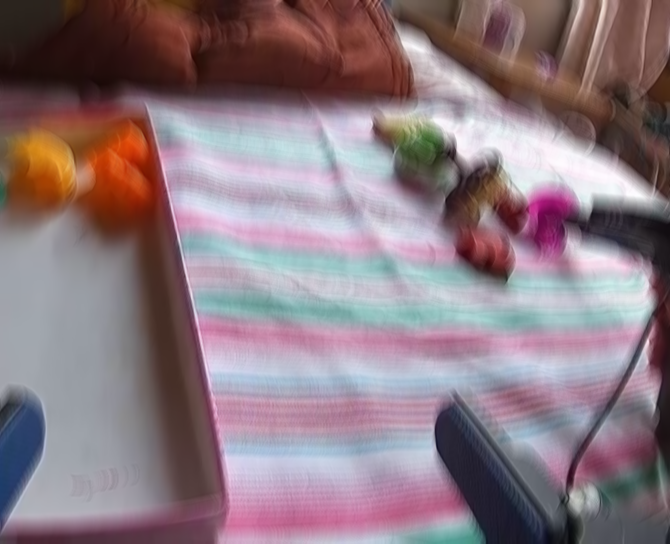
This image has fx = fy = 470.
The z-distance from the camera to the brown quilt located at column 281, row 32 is 18.8 in.
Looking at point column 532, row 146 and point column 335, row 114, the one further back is point column 532, row 146.
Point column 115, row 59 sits 15.4 in from the camera.
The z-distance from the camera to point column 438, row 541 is 6.7 in.
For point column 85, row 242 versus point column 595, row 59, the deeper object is point column 595, row 59.
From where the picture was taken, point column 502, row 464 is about 3.5 in away.
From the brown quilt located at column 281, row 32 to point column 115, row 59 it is 7.4 in.
